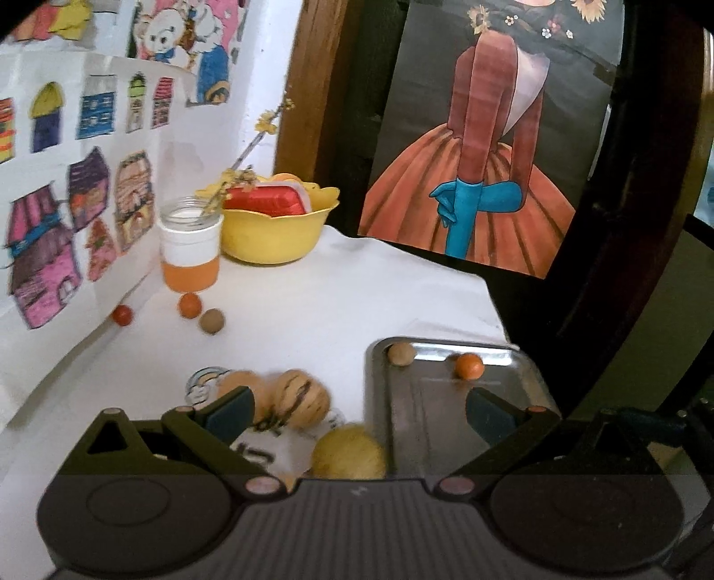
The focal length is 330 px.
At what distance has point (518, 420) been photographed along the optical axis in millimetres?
91

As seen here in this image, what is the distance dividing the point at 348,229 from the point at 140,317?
0.628 meters

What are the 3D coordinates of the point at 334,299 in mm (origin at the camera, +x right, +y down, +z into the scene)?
(-35, -14, 450)

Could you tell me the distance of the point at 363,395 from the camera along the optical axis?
32.0 centimetres

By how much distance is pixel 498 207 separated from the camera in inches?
31.79

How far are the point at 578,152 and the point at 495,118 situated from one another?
0.893ft

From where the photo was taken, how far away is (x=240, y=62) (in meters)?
0.407

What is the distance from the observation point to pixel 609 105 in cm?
59.5

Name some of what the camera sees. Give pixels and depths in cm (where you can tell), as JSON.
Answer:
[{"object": "metal tray", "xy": [429, 415], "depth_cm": 30.9}, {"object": "glass jar", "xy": [191, 250]}, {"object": "yellow bowl", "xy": [272, 232], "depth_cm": 41.9}, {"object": "small brown ball", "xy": [400, 355], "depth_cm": 35.5}, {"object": "dark poster", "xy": [469, 179], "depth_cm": 76.8}, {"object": "yellow fruit", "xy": [348, 451], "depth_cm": 20.7}]

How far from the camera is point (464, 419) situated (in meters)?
0.309

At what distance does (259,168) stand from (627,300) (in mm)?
941

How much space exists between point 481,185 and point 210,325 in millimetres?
733

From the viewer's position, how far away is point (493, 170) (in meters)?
0.750

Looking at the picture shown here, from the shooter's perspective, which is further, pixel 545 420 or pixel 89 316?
pixel 89 316

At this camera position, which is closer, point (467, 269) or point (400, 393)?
point (400, 393)

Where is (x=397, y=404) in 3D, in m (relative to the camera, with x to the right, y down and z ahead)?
(0.037, 0.094, 0.315)

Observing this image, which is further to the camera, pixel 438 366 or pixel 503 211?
pixel 503 211

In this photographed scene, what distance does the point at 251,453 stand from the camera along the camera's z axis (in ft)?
0.791
